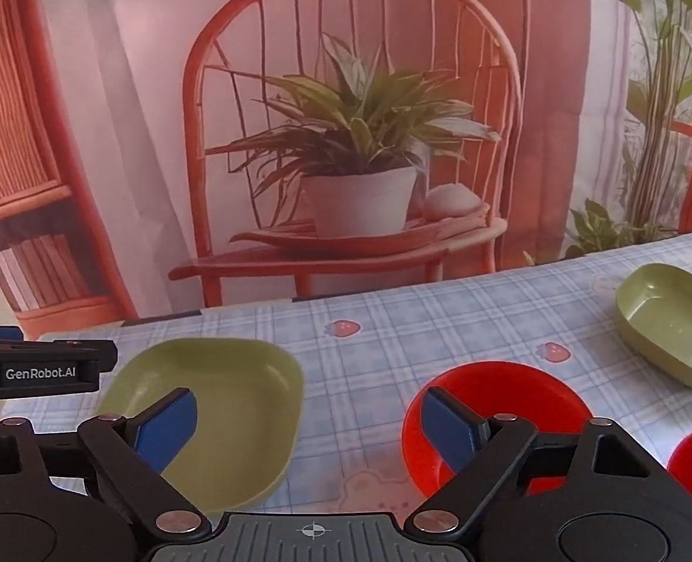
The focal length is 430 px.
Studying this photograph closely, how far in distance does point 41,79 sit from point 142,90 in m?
0.126

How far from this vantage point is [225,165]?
0.481 metres

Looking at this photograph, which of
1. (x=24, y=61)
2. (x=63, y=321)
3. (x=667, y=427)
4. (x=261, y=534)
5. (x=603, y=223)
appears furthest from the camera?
(x=603, y=223)

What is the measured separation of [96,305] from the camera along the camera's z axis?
21.23 inches

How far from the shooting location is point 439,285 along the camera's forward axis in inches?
17.36

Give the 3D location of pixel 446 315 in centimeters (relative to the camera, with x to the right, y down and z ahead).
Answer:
(9.2, 3.1, 39.3)

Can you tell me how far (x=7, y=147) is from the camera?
39.0 cm

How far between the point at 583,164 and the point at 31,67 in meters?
0.747

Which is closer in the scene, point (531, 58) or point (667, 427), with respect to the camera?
point (667, 427)

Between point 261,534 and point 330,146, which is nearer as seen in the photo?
point 261,534

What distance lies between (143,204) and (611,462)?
52.2 cm

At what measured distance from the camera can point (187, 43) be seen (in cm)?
39.1

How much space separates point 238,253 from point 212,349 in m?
0.241

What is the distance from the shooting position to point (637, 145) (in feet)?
1.860

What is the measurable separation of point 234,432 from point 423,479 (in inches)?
5.63

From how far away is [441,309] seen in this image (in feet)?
1.322

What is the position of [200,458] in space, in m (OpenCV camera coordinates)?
(-0.099, 0.123, 0.272)

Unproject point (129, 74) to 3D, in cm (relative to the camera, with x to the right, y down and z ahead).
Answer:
(-22.9, -22.6, 39.3)

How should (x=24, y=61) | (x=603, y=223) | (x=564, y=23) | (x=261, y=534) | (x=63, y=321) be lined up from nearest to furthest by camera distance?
(x=261, y=534) → (x=24, y=61) → (x=564, y=23) → (x=63, y=321) → (x=603, y=223)

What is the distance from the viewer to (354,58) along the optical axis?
439mm

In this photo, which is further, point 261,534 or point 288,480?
point 288,480

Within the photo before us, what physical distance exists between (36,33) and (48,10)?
0.030 metres

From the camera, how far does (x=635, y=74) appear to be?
1.641 ft
